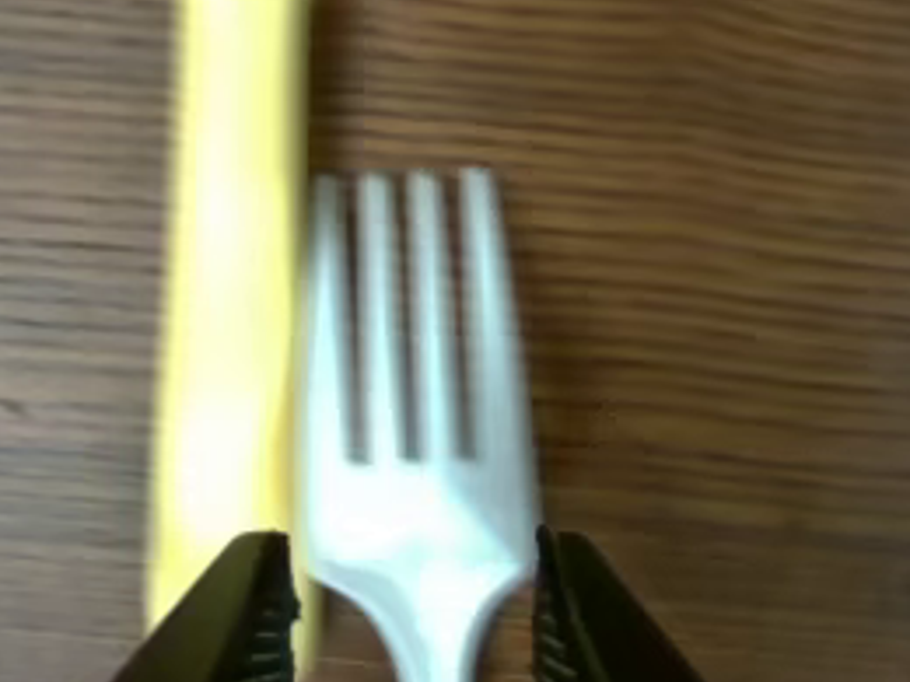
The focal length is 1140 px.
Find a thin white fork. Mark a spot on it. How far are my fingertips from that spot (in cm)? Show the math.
Where the fingertips would meet: at (411, 588), depth ≈ 9.5 cm
Thin white fork: at (414, 494), depth ≈ 13.1 cm
Ahead = object depth - fingertip depth = 13.1 - 9.5 = 3.6 cm
Right of the fingertips ≈ 0.0 cm
Down from the fingertips ≈ 0.2 cm
Straight-line distance = sqrt(ahead^2 + right^2 + down^2) = sqrt(3.6^2 + 0.0^2 + 0.2^2) = 3.6 cm
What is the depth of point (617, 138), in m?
0.128
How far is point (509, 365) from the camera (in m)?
0.133
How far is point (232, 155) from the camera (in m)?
0.123
